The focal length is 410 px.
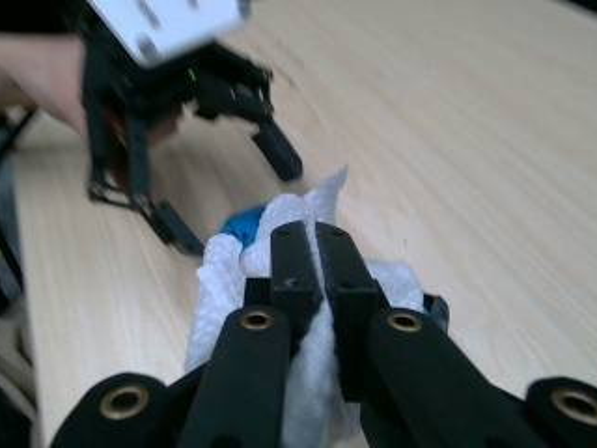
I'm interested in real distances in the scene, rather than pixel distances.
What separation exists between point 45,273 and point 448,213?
0.932ft

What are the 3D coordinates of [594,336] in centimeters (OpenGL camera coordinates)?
(16.6, -6.4, -24.1)

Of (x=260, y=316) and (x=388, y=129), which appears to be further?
(x=388, y=129)

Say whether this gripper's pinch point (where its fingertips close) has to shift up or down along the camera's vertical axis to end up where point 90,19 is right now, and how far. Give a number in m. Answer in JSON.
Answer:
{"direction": "up", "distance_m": 0.106}

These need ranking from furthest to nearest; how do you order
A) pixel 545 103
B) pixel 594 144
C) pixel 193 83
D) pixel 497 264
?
pixel 545 103, pixel 594 144, pixel 497 264, pixel 193 83

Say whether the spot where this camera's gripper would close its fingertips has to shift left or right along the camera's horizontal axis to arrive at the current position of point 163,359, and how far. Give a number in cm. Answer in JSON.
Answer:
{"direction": "left", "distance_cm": 7.9}

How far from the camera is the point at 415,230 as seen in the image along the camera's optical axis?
28.8cm

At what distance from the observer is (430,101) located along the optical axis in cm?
37.6

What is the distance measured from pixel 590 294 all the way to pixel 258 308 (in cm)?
26.2

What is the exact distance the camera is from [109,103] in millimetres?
212

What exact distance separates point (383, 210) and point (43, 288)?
24.0 cm

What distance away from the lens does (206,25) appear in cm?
18.0

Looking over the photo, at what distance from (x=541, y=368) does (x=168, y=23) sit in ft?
0.85

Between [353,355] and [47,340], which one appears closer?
[353,355]

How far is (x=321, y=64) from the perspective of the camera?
1.370 feet

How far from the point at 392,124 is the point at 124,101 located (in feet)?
0.75

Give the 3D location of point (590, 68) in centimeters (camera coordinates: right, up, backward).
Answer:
(27.5, 14.7, -40.4)

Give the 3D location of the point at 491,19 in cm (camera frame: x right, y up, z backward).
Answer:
(21.3, 22.7, -46.5)

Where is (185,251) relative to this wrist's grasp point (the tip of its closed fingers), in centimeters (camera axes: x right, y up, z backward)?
(-6.3, -0.9, -10.9)

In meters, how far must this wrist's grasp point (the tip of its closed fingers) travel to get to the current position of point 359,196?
0.20

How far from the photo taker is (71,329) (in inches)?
9.46

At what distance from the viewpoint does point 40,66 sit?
23.3 centimetres

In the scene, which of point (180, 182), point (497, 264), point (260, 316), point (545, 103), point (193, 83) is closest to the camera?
point (260, 316)

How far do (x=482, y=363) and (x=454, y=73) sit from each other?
28.4 cm

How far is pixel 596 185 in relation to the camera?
0.31 metres

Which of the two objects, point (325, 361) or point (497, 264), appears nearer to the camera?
point (325, 361)

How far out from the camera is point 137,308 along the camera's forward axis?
0.818ft
